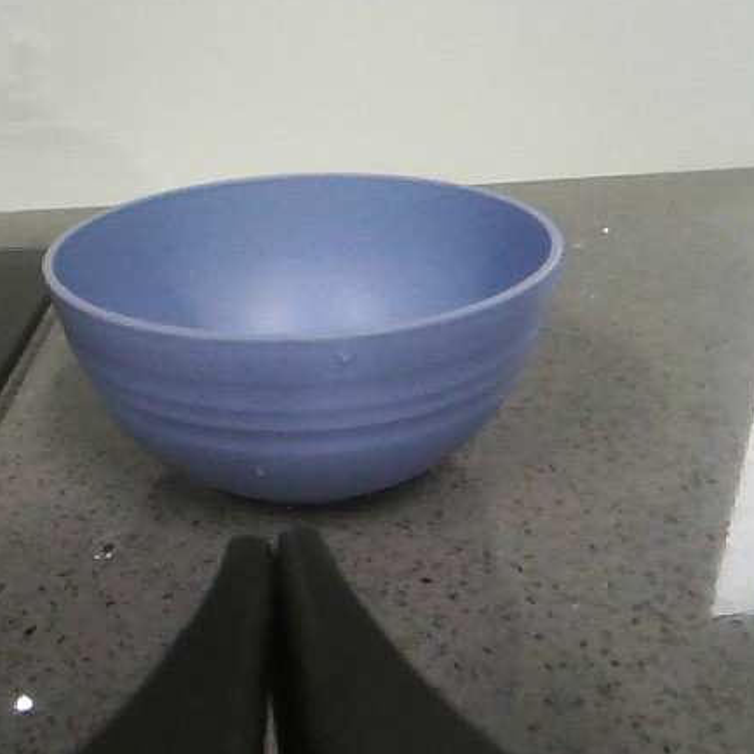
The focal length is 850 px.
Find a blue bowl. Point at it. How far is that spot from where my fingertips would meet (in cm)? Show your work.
Where the fingertips would meet: pixel (285, 594), depth ≈ 11.7 cm
Blue bowl: pixel (352, 359), depth ≈ 19.0 cm
Ahead = object depth - fingertip depth = 19.0 - 11.7 = 7.3 cm
Right of the fingertips ≈ 1.6 cm
Down from the fingertips ≈ -3.3 cm
Straight-line distance = sqrt(ahead^2 + right^2 + down^2) = sqrt(7.3^2 + 1.6^2 + (-3.3)^2) = 8.2 cm
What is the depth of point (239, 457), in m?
0.214
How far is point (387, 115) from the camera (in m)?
0.577
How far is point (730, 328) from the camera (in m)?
0.360
